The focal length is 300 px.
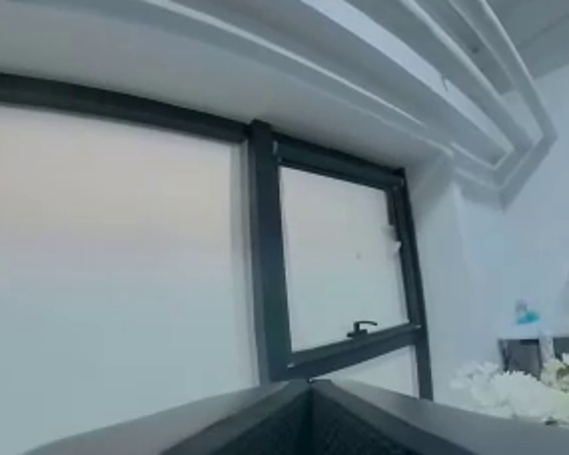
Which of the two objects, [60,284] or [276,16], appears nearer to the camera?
[60,284]

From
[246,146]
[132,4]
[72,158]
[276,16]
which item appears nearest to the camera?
[132,4]

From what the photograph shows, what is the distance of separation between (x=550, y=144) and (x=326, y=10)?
199.2cm

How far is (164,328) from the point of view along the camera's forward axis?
818mm

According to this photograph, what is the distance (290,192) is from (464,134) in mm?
1247

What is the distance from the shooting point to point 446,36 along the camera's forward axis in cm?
95.1

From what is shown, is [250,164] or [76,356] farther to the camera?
[250,164]

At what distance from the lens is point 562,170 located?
164.8 cm

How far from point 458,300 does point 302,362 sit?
85.0 cm

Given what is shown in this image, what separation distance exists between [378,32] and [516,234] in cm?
180.7

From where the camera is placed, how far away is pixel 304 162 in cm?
119.8

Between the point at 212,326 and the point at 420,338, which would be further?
the point at 420,338

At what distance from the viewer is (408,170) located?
5.197ft

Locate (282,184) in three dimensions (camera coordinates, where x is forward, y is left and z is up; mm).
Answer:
(1145, 8, 164)

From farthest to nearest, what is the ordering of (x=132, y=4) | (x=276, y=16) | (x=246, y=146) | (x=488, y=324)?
(x=488, y=324), (x=246, y=146), (x=276, y=16), (x=132, y=4)

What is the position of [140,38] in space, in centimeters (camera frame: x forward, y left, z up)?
(65.8, 36.6, 47.6)

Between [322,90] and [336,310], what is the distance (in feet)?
2.716

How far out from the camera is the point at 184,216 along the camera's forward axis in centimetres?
93.5

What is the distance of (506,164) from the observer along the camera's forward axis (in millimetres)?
1976

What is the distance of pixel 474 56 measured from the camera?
229.1cm

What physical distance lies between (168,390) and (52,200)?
0.618 meters

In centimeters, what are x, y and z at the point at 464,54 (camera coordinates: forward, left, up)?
(104.4, -74.1, 73.1)

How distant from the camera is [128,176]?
0.856 meters
